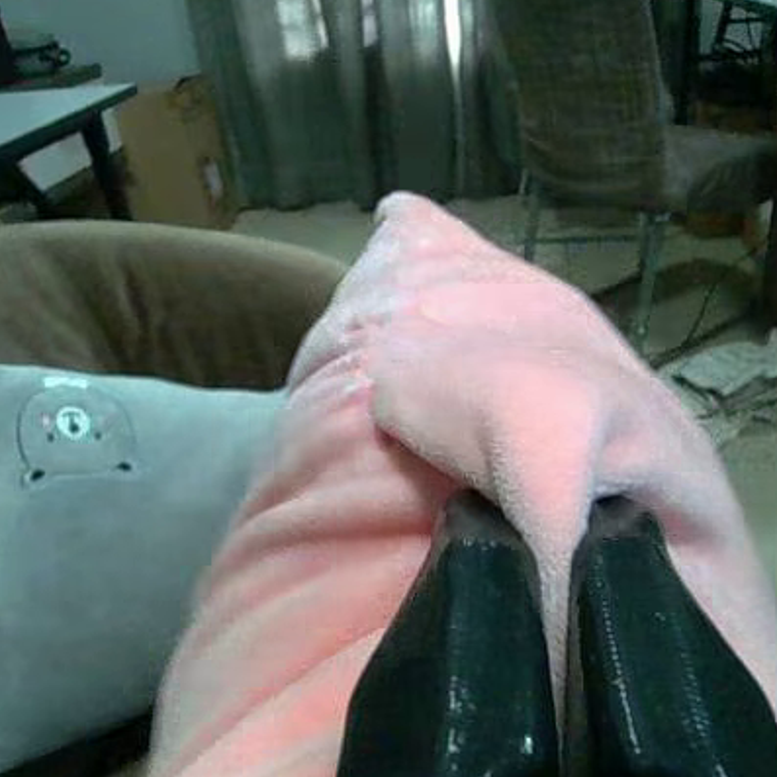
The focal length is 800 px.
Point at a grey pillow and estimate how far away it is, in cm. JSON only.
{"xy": [106, 478], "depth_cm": 51.6}
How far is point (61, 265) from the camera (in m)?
0.667
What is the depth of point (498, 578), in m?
0.072
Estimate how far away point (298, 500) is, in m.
0.133
